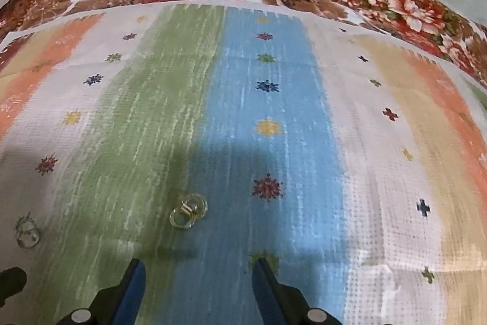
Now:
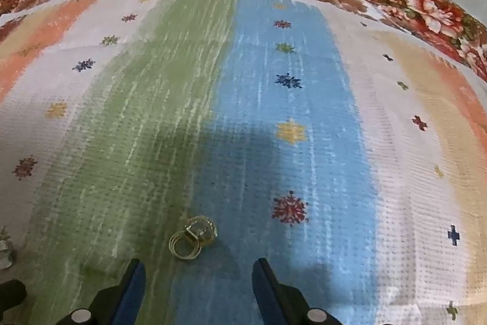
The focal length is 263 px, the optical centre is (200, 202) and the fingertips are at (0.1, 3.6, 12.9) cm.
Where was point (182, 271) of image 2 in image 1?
[180, 237]
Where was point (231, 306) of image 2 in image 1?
[221, 263]
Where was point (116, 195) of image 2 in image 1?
[126, 182]
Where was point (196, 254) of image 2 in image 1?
[191, 223]
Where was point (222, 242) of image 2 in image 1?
[212, 214]
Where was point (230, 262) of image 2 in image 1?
[219, 229]
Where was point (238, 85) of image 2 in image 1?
[224, 92]
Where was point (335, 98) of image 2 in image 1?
[308, 98]
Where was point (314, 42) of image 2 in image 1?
[292, 50]
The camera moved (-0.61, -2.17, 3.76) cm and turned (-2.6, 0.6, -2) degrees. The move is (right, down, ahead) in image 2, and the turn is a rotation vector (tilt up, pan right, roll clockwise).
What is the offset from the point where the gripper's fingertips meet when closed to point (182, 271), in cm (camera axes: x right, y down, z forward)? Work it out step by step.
In image 1: (180, 237)
Lens distortion: small
Without the rotation = (180, 237) rotated by (2.6, -0.6, 2) degrees = (176, 224)
Disparity in y = 224 - 271 = -47 px
Pixels from centre = 224 - 202 = 22 px
Depth = (focal length × move down - pixels from centre × move ahead) / disparity = (263 × (-2.17) - 22 × 3.76) / (-47) = (-570.71 - 82.72) / (-47) = -653.43 / (-47) = 13.9 cm
Right of the camera ≈ -1.0 cm
Down from the camera ≈ 3.8 cm
From the fingertips = (right, down, depth) - fingertips = (-1.0, 3.8, 13.9) - (0.1, 3.6, 12.9) = (-1.1, 0.2, 1.0) cm
Between the fingers? maybe
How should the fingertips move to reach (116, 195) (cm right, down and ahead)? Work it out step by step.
In image 1: (126, 182)
Lens distortion: small
Without the rotation = (126, 182) rotated by (2.6, -0.6, 2) degrees = (124, 167)
Disparity in y = 167 - 195 = -28 px
Pixels from centre = 167 - 202 = -35 px
Depth = (focal length × move down - pixels from centre × move ahead) / disparity = (263 × (-2.17) - (-35) × 3.76) / (-28) = (-570.71 - (-131.6)) / (-28) = -439.11 / (-28) = 15.7 cm
Right of the camera ≈ -5.2 cm
Down from the camera ≈ -0.4 cm
From the fingertips = (right, down, depth) - fingertips = (-5.2, -0.4, 15.7) - (0.1, 3.6, 12.9) = (-5.3, -4.0, 2.8) cm
Between the fingers? no
